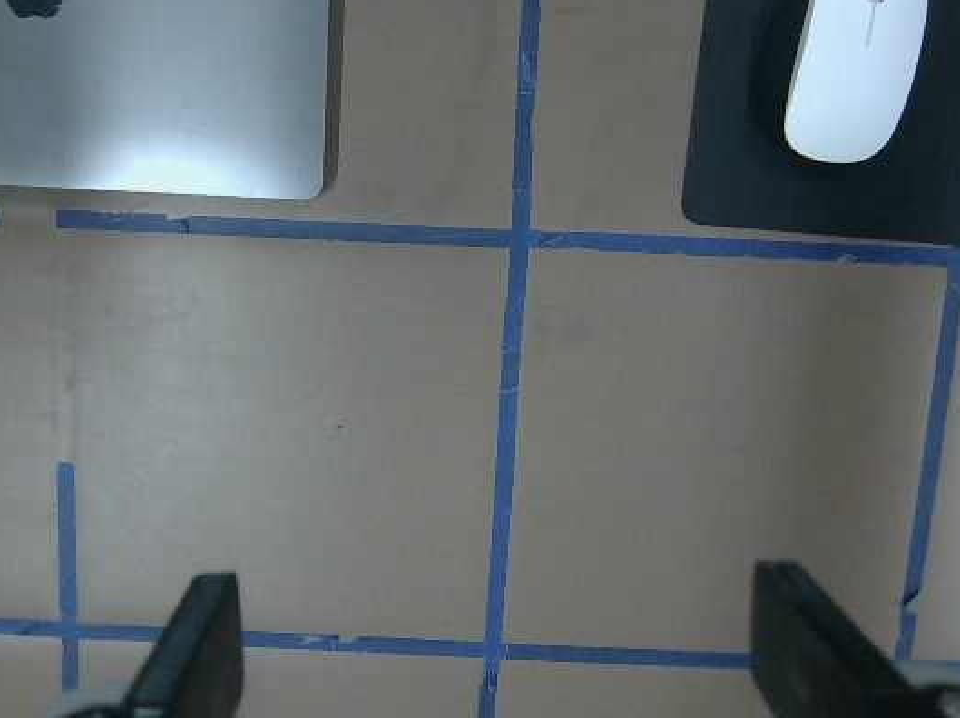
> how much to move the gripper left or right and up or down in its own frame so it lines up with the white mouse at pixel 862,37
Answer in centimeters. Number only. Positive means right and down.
20.1, -15.0
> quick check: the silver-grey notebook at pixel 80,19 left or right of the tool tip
left
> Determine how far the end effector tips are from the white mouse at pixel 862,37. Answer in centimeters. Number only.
37.1
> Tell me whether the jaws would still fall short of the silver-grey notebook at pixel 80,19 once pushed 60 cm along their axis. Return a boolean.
false
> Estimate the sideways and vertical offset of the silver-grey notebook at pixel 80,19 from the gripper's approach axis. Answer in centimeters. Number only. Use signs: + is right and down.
-19.2, -16.2
